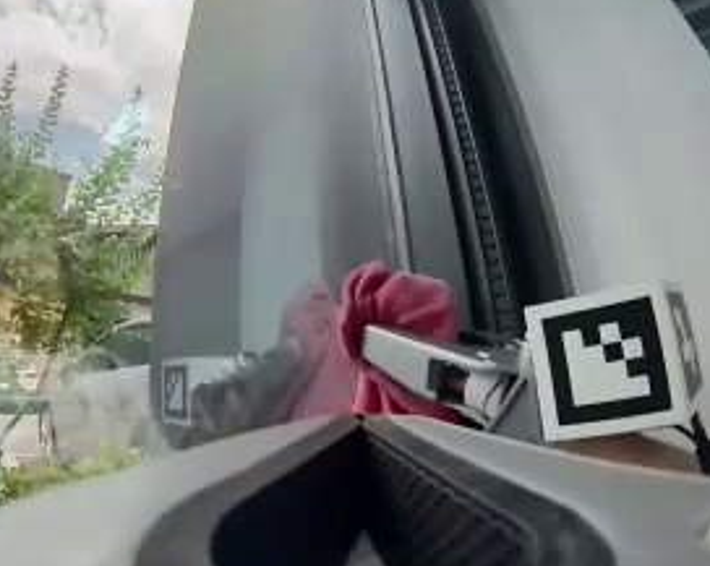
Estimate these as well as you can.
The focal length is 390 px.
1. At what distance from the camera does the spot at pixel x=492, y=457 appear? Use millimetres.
about 86 mm
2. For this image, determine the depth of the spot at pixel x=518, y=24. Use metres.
about 0.415 m
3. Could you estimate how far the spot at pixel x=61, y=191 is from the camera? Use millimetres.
about 1767 mm
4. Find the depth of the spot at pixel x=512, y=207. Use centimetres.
about 37.0 cm
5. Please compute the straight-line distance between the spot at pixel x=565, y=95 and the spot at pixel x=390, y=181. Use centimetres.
about 22.5 cm
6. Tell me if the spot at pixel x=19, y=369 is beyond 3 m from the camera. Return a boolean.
false
